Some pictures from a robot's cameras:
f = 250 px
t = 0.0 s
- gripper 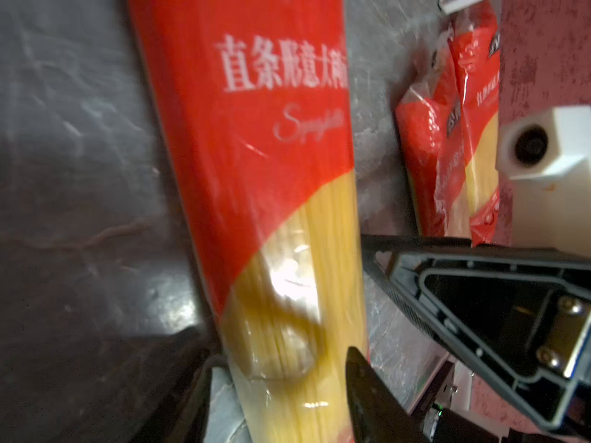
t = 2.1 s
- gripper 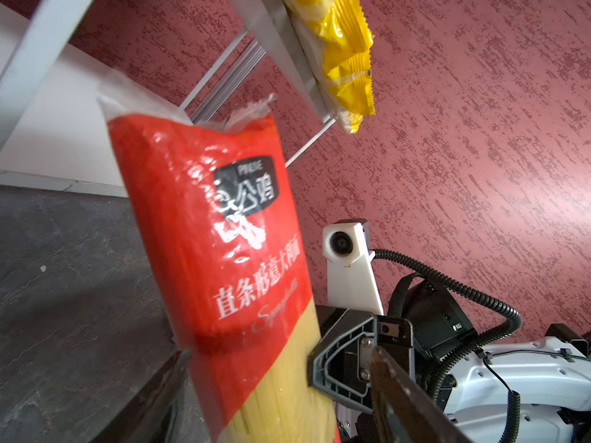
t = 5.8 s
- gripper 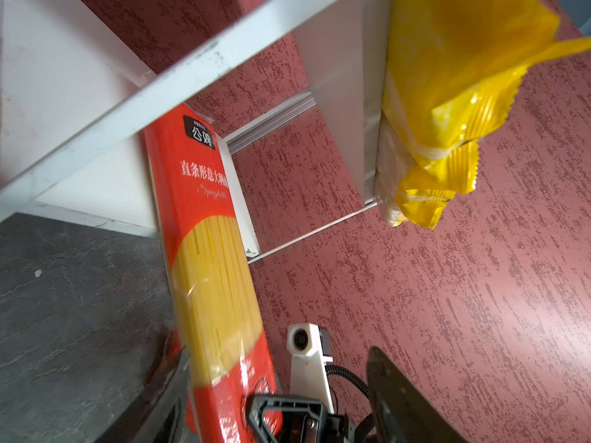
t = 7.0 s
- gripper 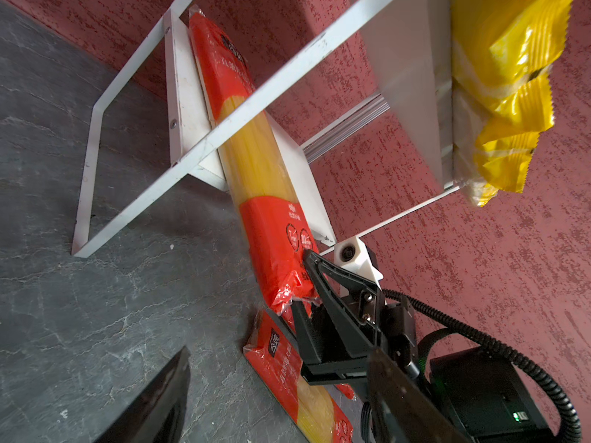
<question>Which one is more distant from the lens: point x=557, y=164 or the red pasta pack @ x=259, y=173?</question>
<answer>point x=557, y=164</answer>
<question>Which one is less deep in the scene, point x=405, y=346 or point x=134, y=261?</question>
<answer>point x=405, y=346</answer>
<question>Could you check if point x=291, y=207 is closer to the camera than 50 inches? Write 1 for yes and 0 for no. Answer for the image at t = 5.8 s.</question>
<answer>1</answer>
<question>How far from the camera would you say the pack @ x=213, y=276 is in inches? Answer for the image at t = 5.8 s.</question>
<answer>7.9 inches</answer>
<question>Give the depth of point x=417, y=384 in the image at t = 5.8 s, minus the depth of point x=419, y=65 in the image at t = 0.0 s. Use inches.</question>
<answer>15.8 inches</answer>
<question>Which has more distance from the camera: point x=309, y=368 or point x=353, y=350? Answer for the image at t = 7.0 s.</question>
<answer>point x=309, y=368</answer>
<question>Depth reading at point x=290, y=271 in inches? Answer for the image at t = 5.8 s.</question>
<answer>27.5 inches</answer>
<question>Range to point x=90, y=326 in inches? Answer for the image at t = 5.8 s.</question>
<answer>10.1 inches</answer>
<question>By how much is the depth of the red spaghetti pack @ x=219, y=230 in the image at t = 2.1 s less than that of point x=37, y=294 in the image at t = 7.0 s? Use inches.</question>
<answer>3.8 inches</answer>
